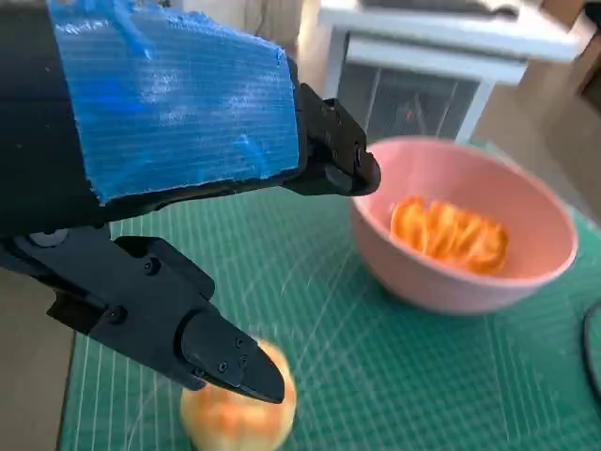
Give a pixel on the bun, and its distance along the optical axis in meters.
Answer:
[239,409], 0.198 meters

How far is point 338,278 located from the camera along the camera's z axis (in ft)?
1.18

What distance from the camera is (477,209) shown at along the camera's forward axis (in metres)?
0.40

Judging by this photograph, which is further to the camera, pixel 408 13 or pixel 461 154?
pixel 408 13

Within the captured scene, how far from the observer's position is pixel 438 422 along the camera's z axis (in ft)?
0.87

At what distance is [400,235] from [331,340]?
0.12 metres

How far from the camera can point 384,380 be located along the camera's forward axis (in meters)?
0.29

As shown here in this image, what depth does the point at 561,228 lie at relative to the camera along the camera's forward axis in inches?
12.21

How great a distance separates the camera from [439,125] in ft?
4.28

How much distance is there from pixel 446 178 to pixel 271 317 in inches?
9.47

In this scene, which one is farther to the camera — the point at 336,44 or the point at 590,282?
the point at 336,44

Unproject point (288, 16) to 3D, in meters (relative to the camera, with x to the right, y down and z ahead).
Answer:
(-0.064, -1.280, 2.215)

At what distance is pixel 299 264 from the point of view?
369 mm

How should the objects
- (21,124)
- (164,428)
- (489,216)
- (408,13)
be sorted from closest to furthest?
(21,124) → (164,428) → (489,216) → (408,13)

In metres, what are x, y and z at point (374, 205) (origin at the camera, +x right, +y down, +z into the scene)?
(0.077, -0.023, 0.379)

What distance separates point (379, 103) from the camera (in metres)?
1.29

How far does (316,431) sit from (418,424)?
74mm

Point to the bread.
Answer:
(450, 236)

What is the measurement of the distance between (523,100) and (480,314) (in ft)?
10.18
